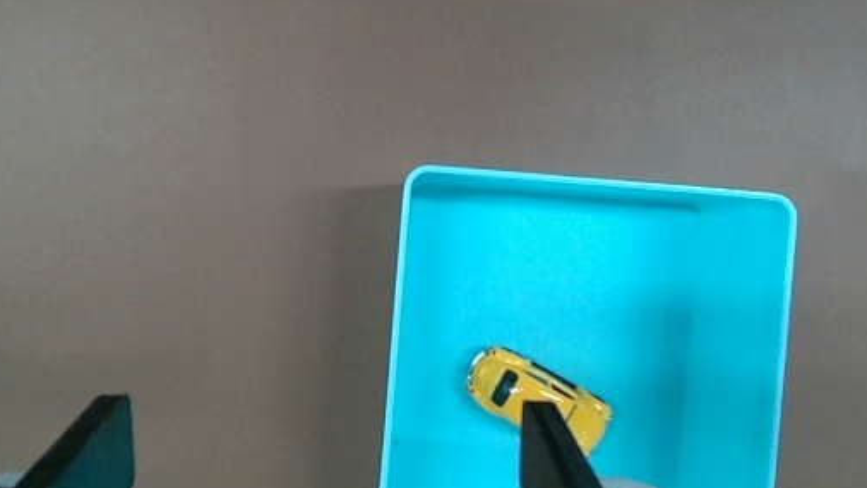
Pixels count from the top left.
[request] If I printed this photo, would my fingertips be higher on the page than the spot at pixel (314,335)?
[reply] no
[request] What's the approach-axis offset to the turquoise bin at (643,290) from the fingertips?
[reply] about 33cm
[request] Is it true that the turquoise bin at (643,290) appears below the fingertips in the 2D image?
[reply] no
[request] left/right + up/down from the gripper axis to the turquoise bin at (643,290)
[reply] right: 22cm, then down: 7cm
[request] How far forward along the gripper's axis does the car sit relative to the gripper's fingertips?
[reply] about 29cm
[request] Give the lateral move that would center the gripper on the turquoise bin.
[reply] right: 22cm
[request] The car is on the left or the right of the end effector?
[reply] right
